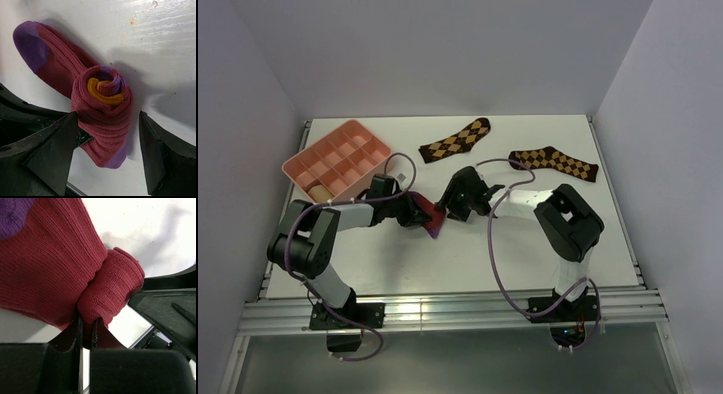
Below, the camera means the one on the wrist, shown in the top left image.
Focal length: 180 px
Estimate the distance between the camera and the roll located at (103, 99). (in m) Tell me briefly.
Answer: About 0.142 meters.
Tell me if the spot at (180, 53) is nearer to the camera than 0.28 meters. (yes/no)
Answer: Yes
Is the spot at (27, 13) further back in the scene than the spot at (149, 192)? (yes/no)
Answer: Yes
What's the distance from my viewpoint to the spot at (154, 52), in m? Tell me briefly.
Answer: 0.128 meters or so.
